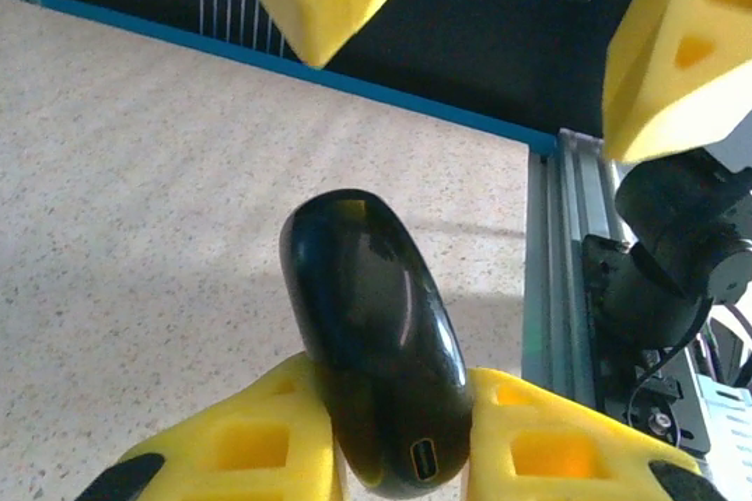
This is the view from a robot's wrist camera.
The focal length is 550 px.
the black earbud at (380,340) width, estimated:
18 millimeters.
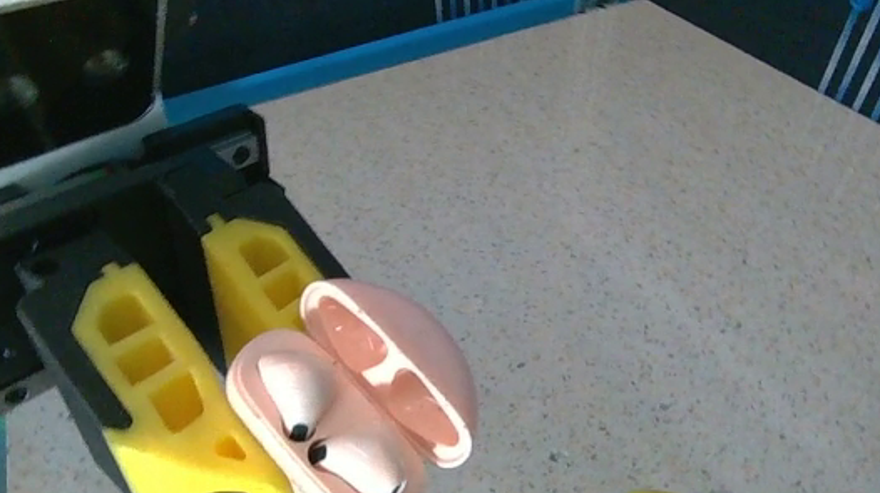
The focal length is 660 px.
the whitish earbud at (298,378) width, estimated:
13 millimeters.
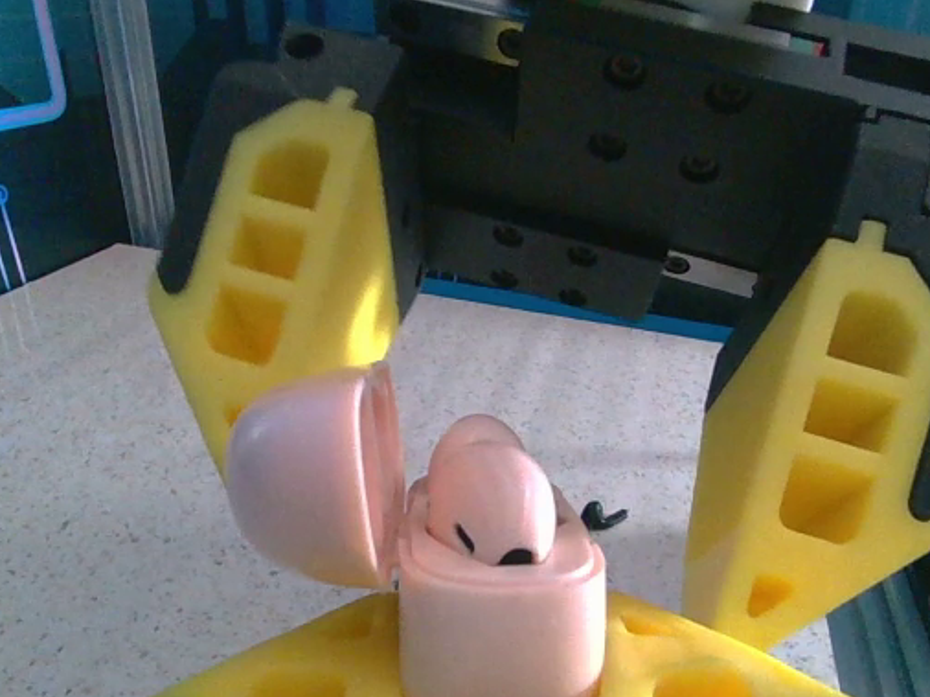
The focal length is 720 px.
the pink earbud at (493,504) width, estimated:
12 millimeters.
